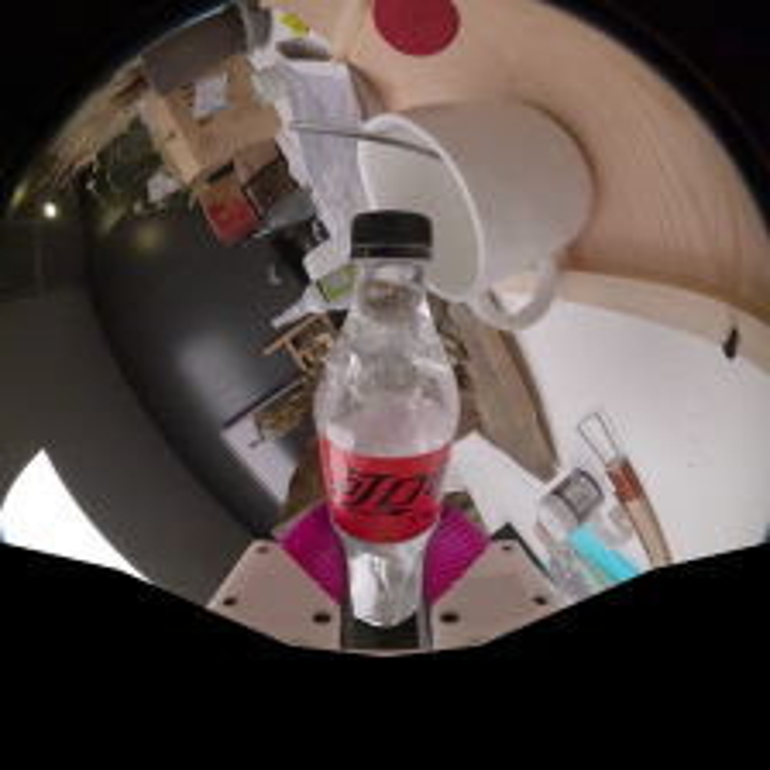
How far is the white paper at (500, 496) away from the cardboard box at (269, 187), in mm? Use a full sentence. Taking depth into account, the white paper at (500, 496) and the cardboard box at (269, 187) are 2033mm apart.
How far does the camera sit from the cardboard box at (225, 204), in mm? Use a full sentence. Along the camera's viewing axis, the cardboard box at (225, 204) is 1417mm out.
